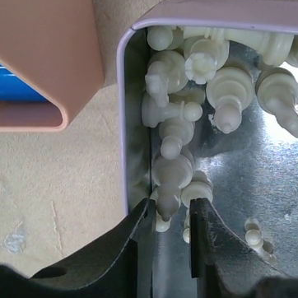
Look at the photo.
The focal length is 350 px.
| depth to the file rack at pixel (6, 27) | 9 cm. |
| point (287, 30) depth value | 9 cm. |
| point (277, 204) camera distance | 17 cm. |
